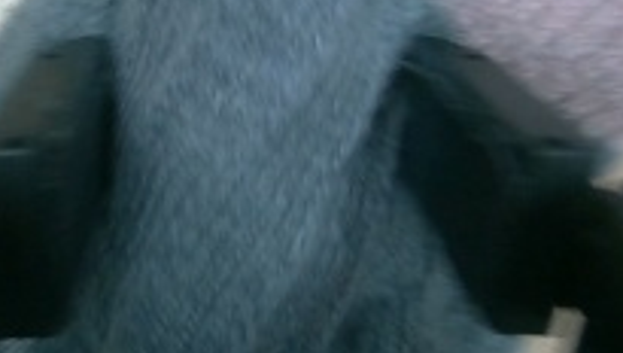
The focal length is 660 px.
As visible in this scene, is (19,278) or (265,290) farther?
(265,290)

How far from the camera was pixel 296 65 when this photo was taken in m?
0.093

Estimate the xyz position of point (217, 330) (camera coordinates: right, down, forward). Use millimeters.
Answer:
(-13, 21, 91)

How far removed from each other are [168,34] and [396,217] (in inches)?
1.65

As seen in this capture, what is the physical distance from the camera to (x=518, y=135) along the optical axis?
0.075 meters

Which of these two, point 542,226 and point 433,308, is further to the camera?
point 433,308

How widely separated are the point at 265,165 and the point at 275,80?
12 mm

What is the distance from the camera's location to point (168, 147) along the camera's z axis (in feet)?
0.297

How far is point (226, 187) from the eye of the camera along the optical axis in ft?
0.297

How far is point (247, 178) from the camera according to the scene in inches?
3.58

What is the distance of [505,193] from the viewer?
73 millimetres

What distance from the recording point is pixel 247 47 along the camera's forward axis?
0.305 feet

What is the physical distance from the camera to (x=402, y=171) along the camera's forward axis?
0.315 feet

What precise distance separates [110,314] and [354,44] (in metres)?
0.051

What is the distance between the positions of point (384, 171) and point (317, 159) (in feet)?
0.034

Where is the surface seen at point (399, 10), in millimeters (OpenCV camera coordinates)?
(12, -24, 96)

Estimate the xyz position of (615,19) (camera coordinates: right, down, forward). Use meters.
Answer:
(0.044, -0.023, 0.101)

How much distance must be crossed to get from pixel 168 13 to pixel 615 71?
0.064 meters

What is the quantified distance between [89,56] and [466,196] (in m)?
0.051

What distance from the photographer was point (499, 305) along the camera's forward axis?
3.07 inches
